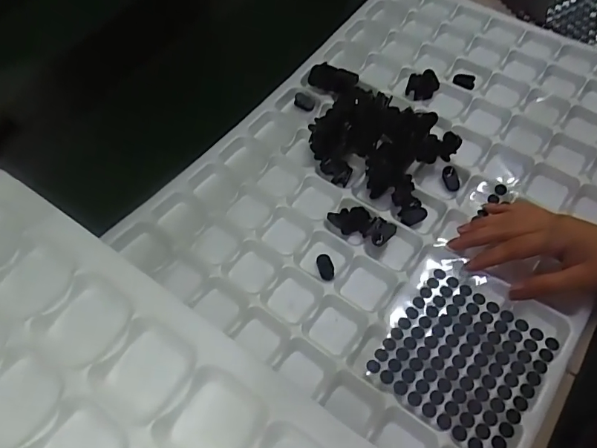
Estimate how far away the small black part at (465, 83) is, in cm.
48.1
